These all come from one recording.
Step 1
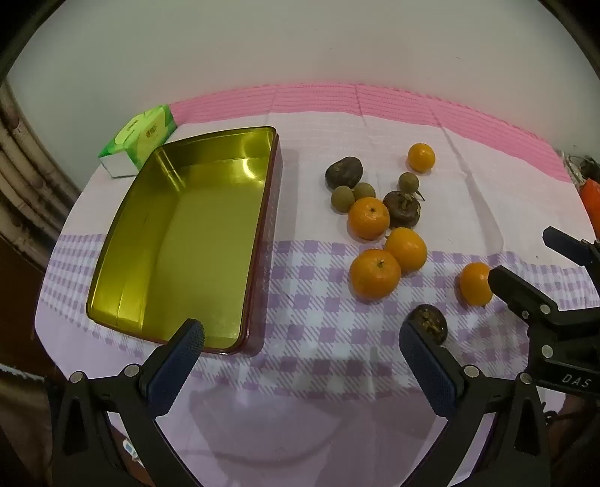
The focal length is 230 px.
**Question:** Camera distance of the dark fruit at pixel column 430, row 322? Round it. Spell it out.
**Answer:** sixteen centimetres

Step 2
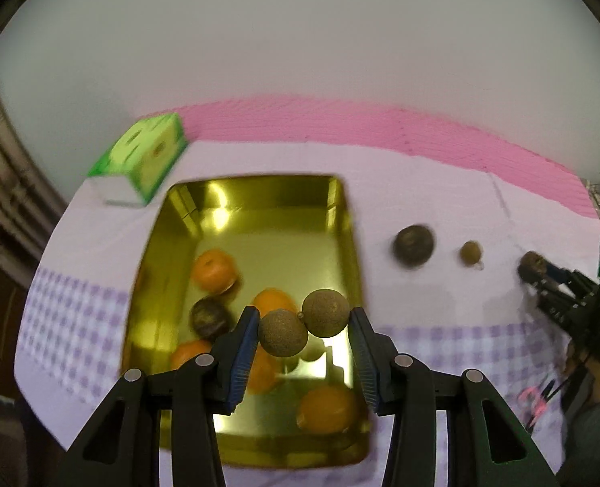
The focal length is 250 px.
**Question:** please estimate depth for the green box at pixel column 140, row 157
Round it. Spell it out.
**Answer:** twenty-six centimetres

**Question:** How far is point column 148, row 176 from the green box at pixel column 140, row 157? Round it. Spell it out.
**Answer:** three centimetres

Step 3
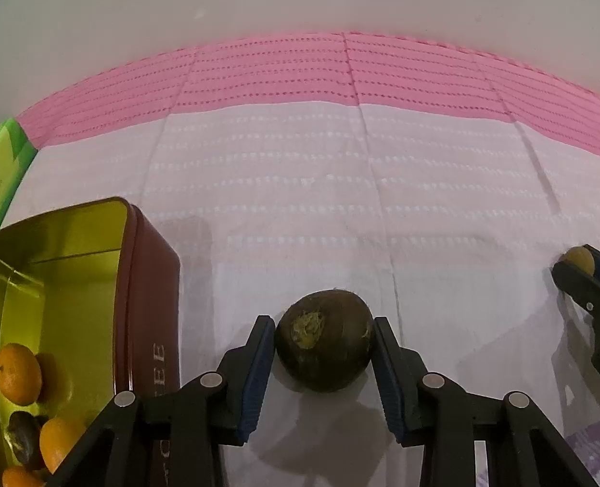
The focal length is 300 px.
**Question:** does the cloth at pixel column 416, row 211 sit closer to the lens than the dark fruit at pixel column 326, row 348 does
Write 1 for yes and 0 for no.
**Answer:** 0

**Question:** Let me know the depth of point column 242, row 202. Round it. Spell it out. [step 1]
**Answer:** twenty-five centimetres

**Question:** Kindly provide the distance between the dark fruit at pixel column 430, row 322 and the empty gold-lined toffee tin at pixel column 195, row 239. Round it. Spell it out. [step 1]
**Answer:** twenty-four centimetres

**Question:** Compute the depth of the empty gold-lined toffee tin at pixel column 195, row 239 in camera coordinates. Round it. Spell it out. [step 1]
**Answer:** twenty-three centimetres

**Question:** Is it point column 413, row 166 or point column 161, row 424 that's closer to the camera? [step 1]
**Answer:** point column 161, row 424

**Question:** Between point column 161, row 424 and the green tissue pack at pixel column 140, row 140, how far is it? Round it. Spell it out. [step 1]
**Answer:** forty centimetres

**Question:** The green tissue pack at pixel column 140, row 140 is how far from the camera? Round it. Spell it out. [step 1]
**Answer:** twenty-eight centimetres

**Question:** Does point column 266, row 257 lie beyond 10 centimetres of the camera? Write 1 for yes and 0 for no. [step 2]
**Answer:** 1

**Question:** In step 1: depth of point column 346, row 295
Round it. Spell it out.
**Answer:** nineteen centimetres

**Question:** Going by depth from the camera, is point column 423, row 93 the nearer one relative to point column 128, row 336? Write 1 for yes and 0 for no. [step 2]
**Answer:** 0

